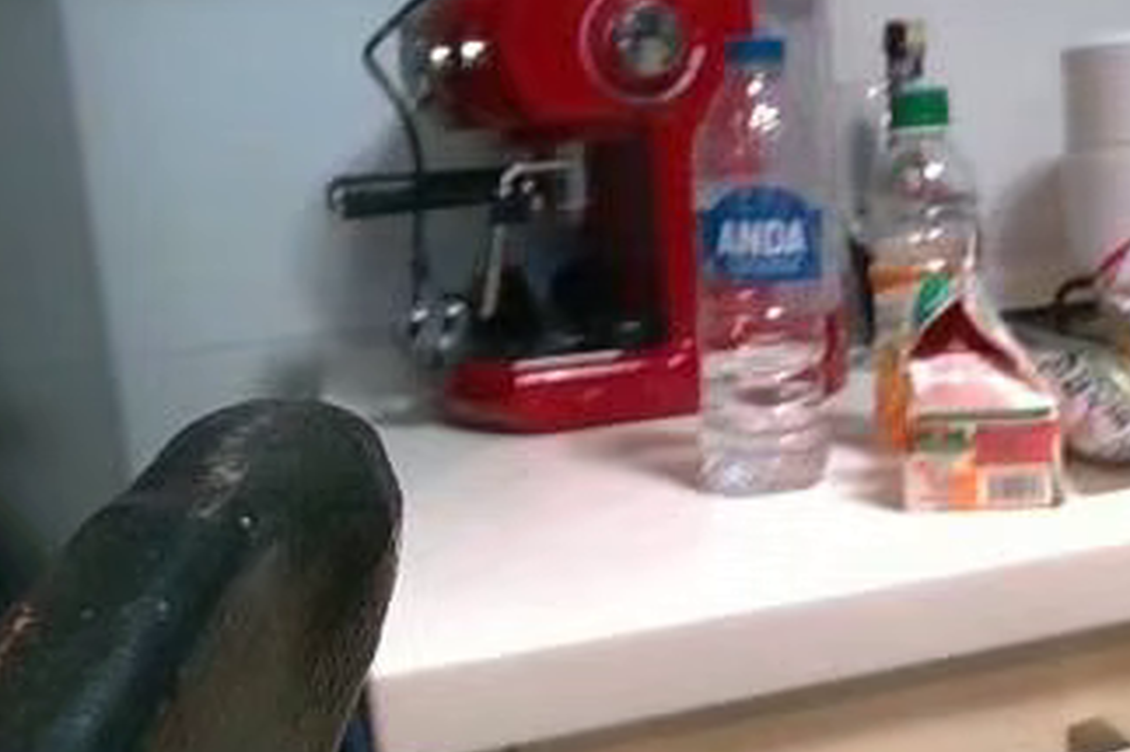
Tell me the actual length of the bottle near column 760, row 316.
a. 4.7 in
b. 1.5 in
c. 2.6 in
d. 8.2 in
d
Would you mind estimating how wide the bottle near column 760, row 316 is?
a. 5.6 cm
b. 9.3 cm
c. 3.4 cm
a
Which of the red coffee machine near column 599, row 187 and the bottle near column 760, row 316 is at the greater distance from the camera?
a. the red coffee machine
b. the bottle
a
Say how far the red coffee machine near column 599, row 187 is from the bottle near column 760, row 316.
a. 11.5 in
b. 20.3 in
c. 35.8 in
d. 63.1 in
a
